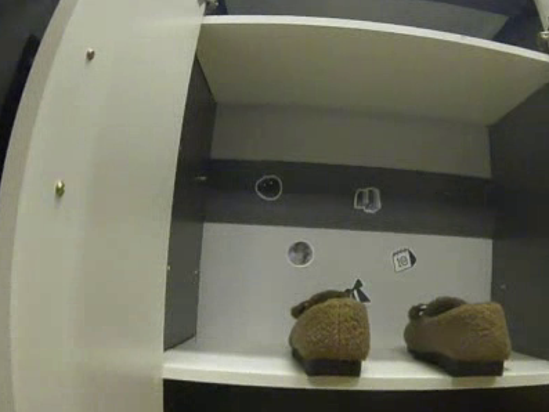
Question: What is the depth value of the point at (443, 278)?
Answer: About 698 millimetres.

Question: What's the distance to the point at (353, 250) from the camera position?
Answer: About 707 millimetres.

Question: Estimate the distance from the camera to the point at (61, 112).
Answer: About 208 millimetres.

Question: How much farther from the camera is the point at (418, 46) than the point at (244, 379)?
Answer: About 97 millimetres.

Question: The point at (528, 174) vs the point at (524, 387): how much deeper into the scene is the first?
Answer: About 92 millimetres.

